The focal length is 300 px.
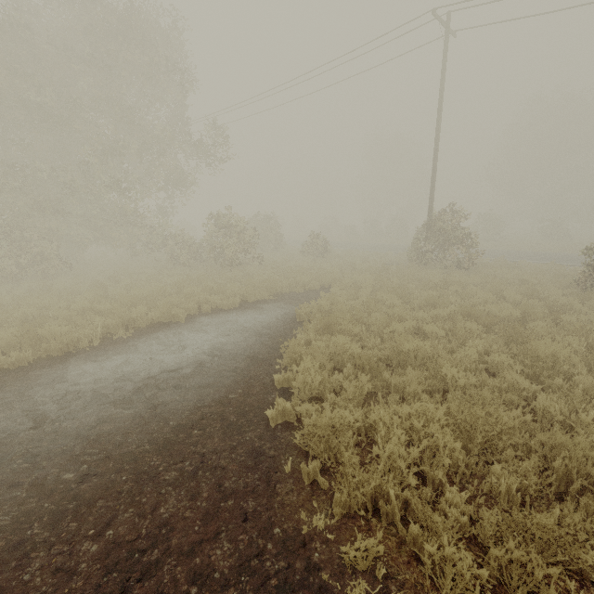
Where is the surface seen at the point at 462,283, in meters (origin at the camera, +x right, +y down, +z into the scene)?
(6.54, -0.53, 11.72)

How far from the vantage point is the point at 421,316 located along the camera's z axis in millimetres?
8672

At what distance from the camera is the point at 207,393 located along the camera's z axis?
223 inches

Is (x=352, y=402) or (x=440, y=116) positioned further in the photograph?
(x=440, y=116)

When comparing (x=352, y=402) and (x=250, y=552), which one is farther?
(x=352, y=402)

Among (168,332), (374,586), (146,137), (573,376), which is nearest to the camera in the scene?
(374,586)

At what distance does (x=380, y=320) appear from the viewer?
7809 mm

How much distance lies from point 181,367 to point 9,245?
13.2 m

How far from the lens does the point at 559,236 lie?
31766 mm

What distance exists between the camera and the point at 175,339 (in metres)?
8.27

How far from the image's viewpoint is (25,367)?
6.64m

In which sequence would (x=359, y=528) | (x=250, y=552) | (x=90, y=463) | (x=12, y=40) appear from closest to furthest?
(x=250, y=552), (x=359, y=528), (x=90, y=463), (x=12, y=40)

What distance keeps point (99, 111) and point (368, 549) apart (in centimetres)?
2031

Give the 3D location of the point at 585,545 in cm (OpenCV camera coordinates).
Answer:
(266, 229, 274)

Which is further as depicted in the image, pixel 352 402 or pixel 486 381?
pixel 486 381

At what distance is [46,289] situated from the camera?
12.3 metres

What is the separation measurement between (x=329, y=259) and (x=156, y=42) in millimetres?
15134

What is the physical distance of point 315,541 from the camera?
303 cm

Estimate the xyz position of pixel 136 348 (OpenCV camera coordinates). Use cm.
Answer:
(-413, 133, 766)

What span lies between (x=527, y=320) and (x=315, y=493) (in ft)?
26.1
